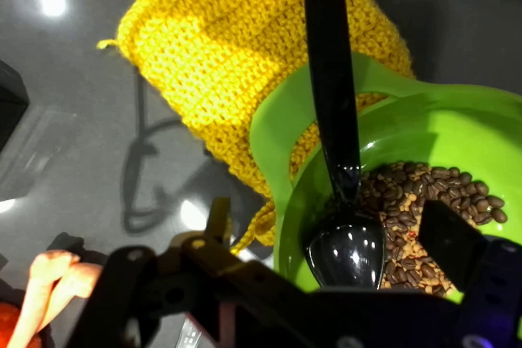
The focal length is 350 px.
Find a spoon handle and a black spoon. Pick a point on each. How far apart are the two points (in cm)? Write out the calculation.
Spoon handle: at (346, 161), depth: about 19.4 cm
Black spoon: at (344, 243), depth: about 23.2 cm
Difference across the image: about 5.3 cm
Depth difference = 23.2 - 19.4 = 3.8 cm
Distance = sqrt(difference across the image^2 + depth difference^2) = sqrt(5.3^2 + 3.8^2) = 6.5 cm
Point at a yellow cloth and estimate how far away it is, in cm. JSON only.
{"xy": [215, 50], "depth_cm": 25.7}
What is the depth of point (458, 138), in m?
0.229
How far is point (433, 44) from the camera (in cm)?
27.9
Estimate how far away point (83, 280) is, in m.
0.273
